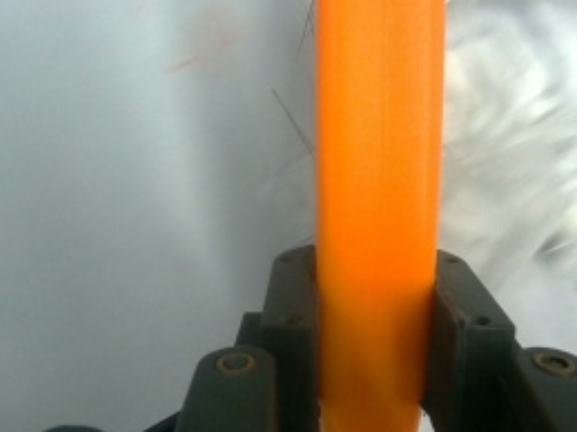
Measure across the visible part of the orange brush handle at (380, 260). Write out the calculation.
True span ≈ 2.1 cm
Edges: (319, 260), (433, 260)
Span in pixels = 433 − 319 = 114 px
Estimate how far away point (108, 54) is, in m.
0.16
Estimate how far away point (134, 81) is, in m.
0.16
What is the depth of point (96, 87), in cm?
15.8
